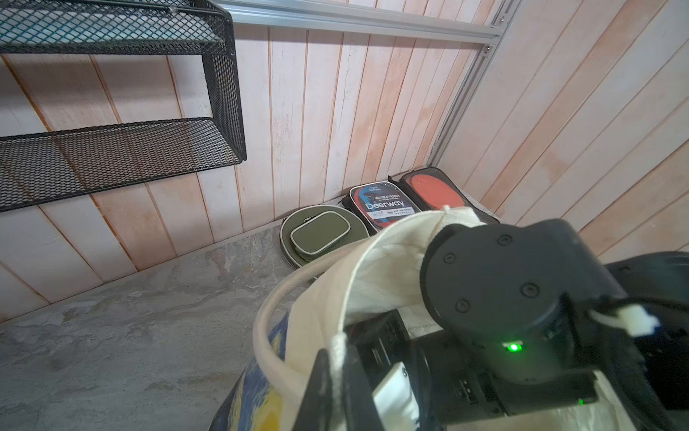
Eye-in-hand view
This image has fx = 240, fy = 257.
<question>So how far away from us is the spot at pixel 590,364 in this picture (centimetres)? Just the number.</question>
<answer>9.5</answer>
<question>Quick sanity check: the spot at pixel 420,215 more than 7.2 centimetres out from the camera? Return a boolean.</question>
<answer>True</answer>
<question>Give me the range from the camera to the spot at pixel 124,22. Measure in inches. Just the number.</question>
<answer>6.8</answer>
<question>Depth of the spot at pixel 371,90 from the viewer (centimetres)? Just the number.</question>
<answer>53.3</answer>
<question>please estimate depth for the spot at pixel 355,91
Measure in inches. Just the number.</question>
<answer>20.0</answer>
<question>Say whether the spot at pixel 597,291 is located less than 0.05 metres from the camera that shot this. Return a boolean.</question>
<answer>False</answer>
